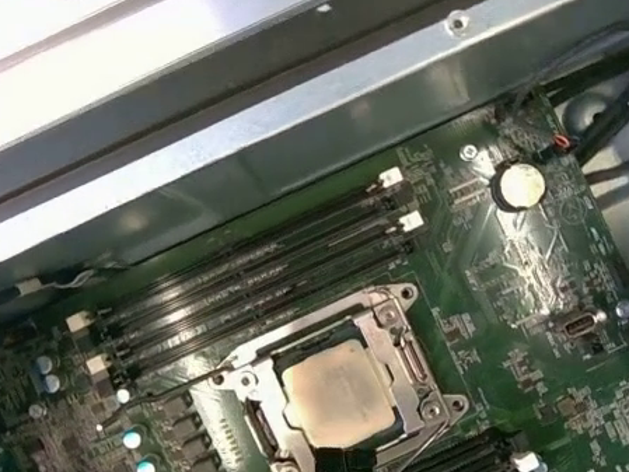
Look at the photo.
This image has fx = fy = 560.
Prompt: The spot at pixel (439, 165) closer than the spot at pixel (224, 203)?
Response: no

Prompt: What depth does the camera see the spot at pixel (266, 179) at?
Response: about 8.1 inches

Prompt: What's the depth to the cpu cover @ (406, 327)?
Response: about 9.7 inches

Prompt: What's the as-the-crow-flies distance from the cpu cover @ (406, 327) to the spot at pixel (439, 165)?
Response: about 2.9 inches

